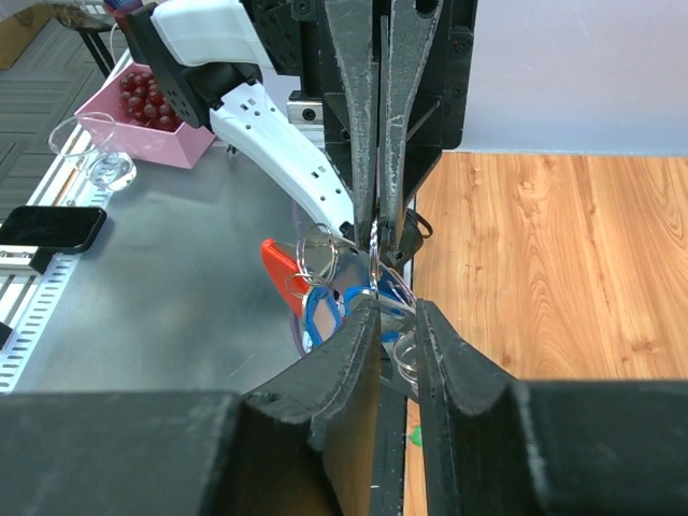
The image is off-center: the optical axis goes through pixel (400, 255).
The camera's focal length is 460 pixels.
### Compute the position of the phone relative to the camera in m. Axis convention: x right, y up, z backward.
-0.491, 0.039, -0.656

